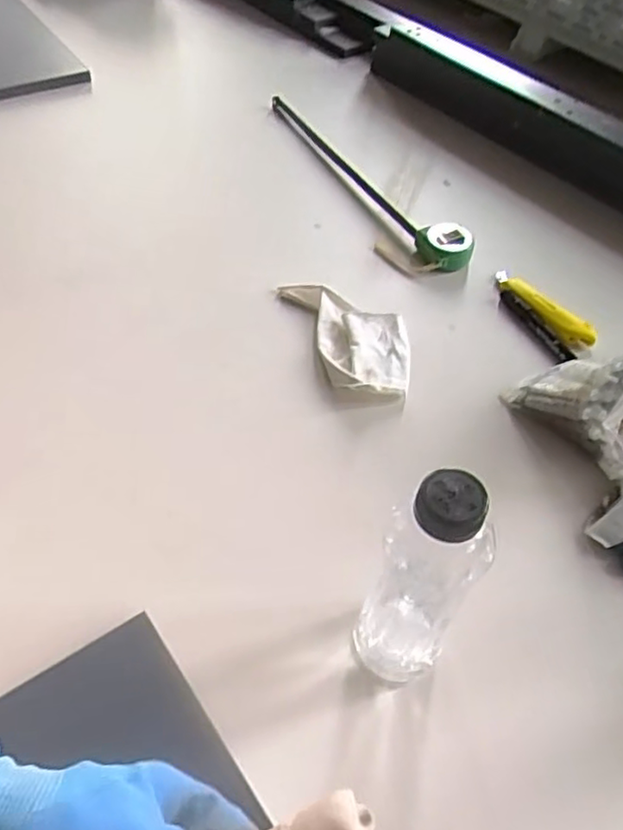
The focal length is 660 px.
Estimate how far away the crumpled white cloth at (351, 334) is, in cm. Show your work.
Endpoints: (276, 295), (410, 350)
Physical size ≈ 16.7 cm
Size in pixels = √((410 - 276)² + (350 - 295)²) = 145 px
Depth = focal length · physical size / size in pixels = 660 · 16.7 / 145 = 76.0 cm
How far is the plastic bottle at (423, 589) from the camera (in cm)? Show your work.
Endpoints: (479, 479), (367, 669)
Physical size ≈ 15.3 cm
Size in pixels = √((479 - 367)² + (669 - 479)²) = 221 px
Depth = focal length · physical size / size in pixels = 660 · 15.3 / 221 = 45.7 cm
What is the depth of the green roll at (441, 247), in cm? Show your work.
Endpoints: (414, 245), (474, 245)
Physical size ≈ 7.7 cm
Size in pixels = 474 - 414 = 60 px
Depth = focal length · physical size / size in pixels = 660 · 7.7 / 60 = 84.7 cm
